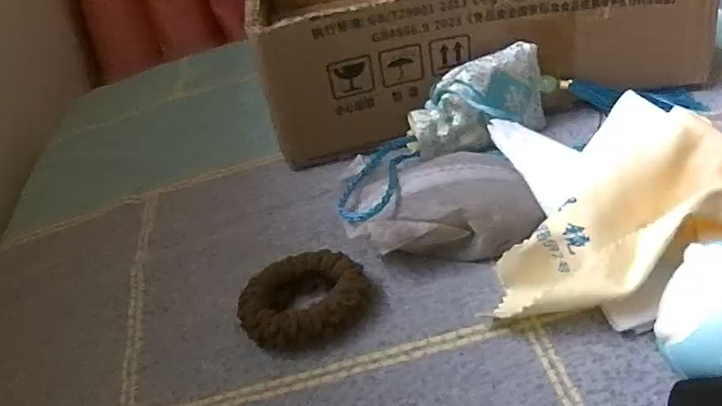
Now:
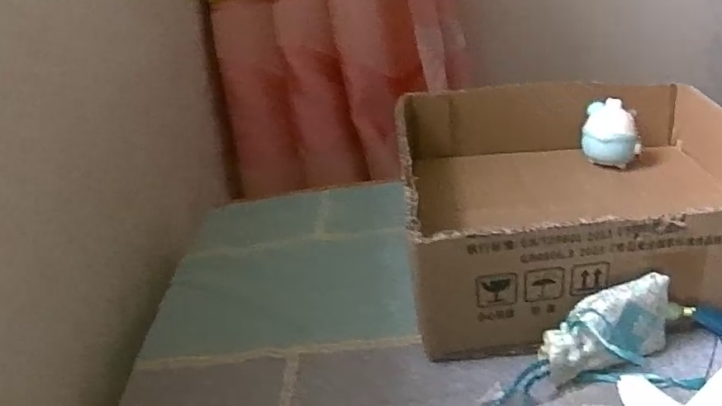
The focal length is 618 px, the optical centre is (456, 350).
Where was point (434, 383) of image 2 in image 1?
[298, 188]
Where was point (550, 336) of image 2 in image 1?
[414, 115]
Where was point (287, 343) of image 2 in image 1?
[145, 188]
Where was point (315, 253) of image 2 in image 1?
[173, 110]
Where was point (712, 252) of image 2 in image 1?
[581, 19]
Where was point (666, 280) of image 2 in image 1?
[534, 48]
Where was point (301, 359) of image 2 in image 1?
[160, 198]
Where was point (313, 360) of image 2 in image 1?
[172, 196]
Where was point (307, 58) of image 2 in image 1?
out of view
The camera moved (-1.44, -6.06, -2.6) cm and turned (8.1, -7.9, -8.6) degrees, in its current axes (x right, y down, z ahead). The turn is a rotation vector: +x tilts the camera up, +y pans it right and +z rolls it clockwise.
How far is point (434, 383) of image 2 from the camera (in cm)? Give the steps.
Same point in image 1: (298, 188)
Lens distortion: too large to triangulate
Depth by eye: about 32.0 cm
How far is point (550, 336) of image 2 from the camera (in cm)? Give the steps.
Same point in image 1: (414, 115)
Lens distortion: too large to triangulate
Depth by eye: about 30.5 cm
